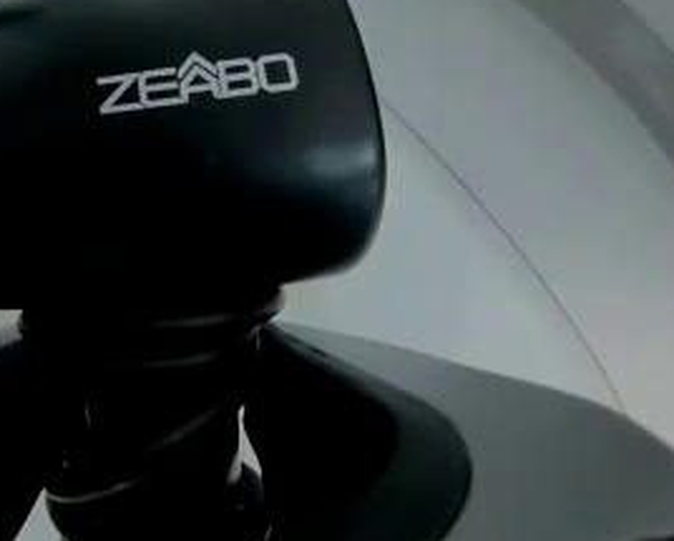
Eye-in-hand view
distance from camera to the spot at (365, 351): 8.6 cm
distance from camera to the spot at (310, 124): 6.2 cm
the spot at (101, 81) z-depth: 4.6 cm
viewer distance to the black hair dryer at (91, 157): 4.9 cm
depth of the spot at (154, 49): 4.9 cm
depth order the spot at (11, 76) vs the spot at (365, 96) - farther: the spot at (365, 96)
